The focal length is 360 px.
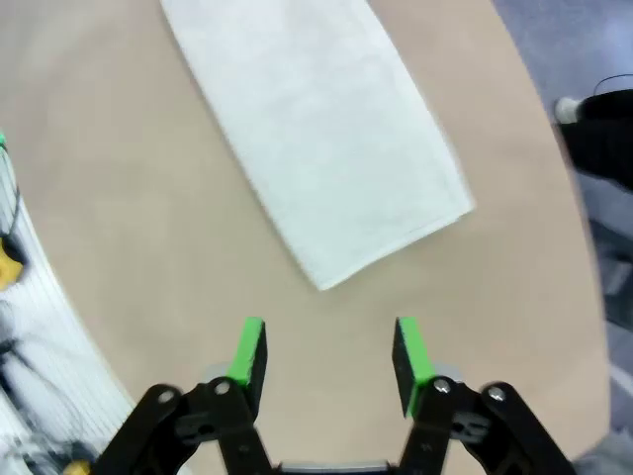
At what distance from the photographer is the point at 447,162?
0.316 m

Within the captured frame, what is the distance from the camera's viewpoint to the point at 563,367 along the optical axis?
1.160 ft

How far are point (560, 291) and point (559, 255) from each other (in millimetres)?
42

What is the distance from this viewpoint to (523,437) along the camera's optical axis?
0.076m

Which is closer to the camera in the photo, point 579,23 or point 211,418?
point 211,418

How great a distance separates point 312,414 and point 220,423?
327mm

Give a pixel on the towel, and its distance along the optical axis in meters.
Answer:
(316, 130), 0.318 meters

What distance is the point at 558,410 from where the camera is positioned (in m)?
0.365

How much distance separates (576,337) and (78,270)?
0.609 m

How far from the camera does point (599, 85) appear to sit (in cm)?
105.4

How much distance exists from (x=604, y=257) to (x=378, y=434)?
50.76 inches

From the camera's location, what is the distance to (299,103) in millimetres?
313

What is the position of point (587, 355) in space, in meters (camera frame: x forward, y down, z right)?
(0.349, 0.142, 0.342)

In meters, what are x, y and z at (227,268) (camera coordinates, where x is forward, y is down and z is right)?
(0.352, 0.025, -0.091)

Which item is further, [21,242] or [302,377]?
[21,242]

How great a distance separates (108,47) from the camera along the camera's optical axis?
307 millimetres

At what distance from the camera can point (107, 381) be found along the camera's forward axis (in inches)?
22.17

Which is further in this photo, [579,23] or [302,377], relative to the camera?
[579,23]
